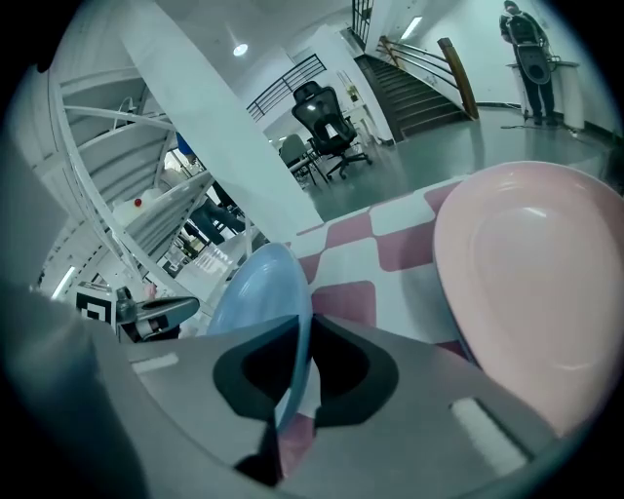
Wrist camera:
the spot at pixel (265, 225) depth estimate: 695 mm.
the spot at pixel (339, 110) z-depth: 1270 mm.
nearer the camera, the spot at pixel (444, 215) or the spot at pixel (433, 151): The spot at pixel (444, 215).
